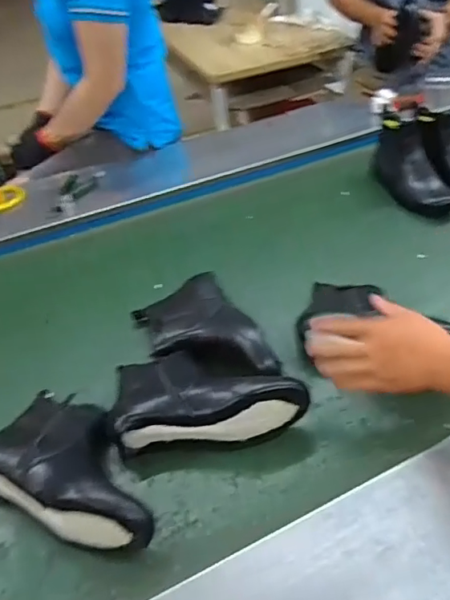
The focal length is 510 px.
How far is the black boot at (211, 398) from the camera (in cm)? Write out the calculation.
Opposite edges: (111, 412), (307, 388)
Actual size ≈ 27.0 cm
Size in pixels = √((307 − 111)² + (412 − 388)²) = 197 px
Depth = focal length × actual size / size in pixels = 510 × 27.0 / 197 = 69.9 cm
